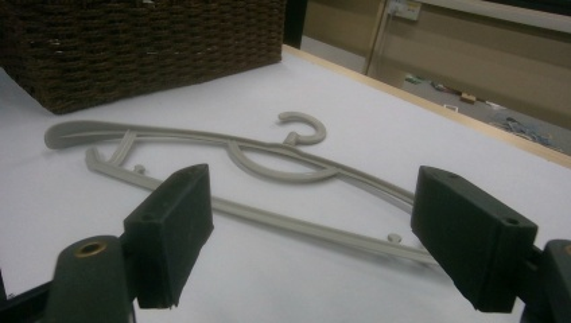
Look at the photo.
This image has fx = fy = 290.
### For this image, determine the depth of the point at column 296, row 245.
~22.5 cm.

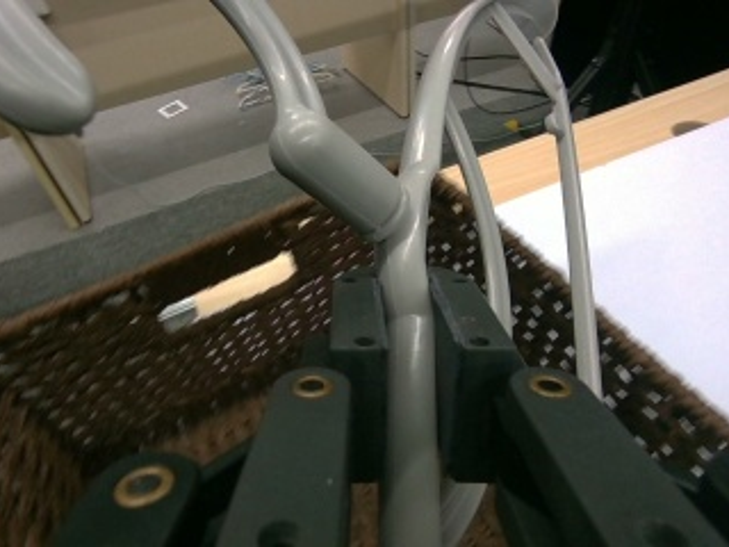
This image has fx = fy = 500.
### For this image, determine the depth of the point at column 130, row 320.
~26.0 cm.

